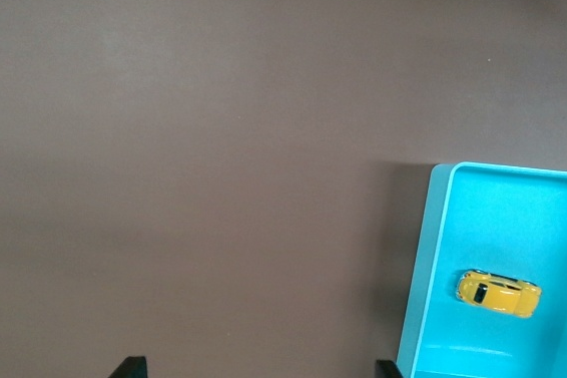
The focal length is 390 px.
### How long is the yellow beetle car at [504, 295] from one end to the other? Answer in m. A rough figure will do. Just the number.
0.10

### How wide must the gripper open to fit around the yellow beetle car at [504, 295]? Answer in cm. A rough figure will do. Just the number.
5

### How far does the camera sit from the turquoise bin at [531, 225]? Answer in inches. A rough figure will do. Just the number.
20

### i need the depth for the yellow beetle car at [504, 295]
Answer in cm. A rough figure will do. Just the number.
49

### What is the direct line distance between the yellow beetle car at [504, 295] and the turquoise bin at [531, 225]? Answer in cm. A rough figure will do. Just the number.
10

